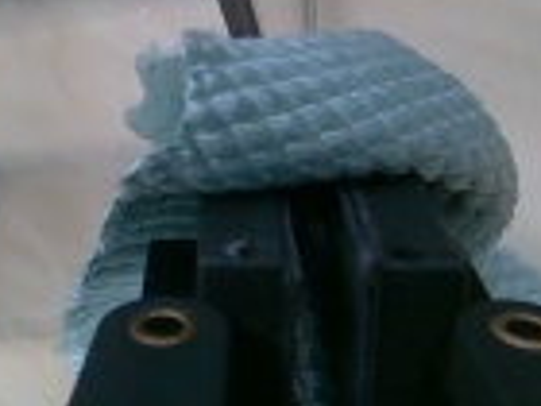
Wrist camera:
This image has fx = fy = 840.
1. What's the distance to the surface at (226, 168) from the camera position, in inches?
3.6in.
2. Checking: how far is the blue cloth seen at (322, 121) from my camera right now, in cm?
Around 9.2cm.
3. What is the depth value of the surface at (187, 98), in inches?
It's 3.6in away.
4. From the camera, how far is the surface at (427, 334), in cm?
Roughly 7.7cm from the viewpoint.
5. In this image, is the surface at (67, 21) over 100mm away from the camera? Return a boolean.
True
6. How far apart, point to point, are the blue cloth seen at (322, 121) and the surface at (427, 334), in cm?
Somewhere around 2.6cm.
